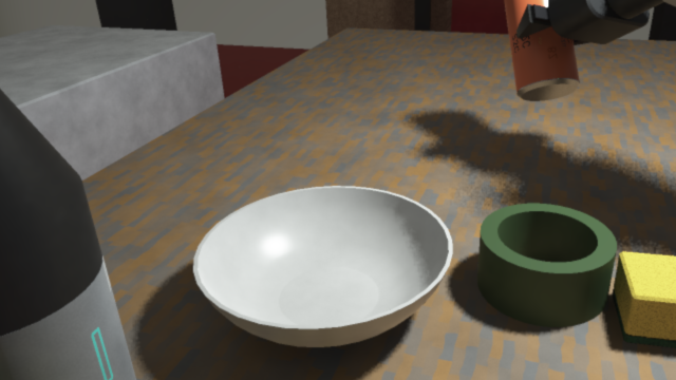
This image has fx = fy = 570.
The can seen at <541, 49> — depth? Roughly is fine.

It's 23 inches away.

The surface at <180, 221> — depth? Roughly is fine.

It's 23 inches away.

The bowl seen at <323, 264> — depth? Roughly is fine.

It's 20 inches away.

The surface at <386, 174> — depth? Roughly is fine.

It's 26 inches away.

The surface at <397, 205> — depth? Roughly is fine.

It's 20 inches away.

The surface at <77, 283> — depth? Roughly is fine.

It's 9 inches away.

